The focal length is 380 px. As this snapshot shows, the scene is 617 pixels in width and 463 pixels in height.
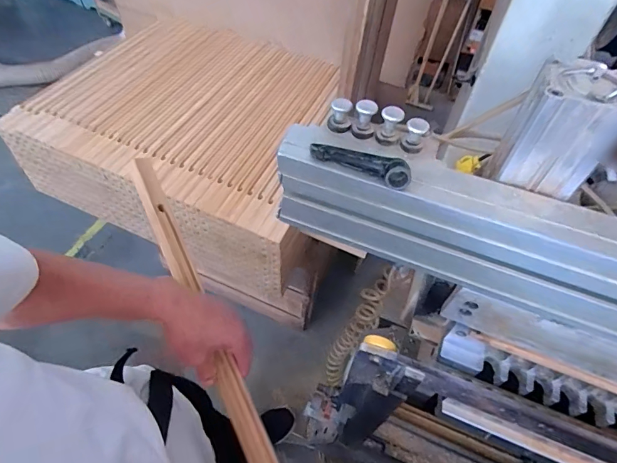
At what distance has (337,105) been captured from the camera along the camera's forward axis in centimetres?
36.8

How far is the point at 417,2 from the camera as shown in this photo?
3.070 ft

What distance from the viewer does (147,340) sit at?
3.005ft

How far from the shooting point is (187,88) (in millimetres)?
1037

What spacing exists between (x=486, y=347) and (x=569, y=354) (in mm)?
121

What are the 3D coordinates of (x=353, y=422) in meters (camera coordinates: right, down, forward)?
(0.093, 0.397, 0.800)

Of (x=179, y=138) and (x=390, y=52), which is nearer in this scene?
(x=179, y=138)

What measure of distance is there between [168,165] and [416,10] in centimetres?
71.4

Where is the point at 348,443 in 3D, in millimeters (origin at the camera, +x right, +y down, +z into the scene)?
(96, 513, 928)

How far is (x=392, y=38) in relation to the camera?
1.007 m

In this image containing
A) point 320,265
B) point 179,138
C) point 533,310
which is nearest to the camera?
point 533,310

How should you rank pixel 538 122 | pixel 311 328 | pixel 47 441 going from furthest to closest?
pixel 311 328
pixel 538 122
pixel 47 441

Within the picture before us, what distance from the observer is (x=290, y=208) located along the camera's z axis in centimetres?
41.3

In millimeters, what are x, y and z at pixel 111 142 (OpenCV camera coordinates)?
(-464, -210, 890)

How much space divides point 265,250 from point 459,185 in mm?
507

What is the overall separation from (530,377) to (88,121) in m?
1.047

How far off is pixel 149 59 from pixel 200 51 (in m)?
0.156

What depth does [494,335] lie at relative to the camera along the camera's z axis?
44.0 centimetres

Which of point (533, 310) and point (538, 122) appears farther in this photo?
point (533, 310)

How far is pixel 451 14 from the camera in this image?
2.419 metres

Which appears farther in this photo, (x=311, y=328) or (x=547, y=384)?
(x=311, y=328)

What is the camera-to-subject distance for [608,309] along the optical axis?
1.140 feet

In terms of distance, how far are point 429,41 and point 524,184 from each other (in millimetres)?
2549
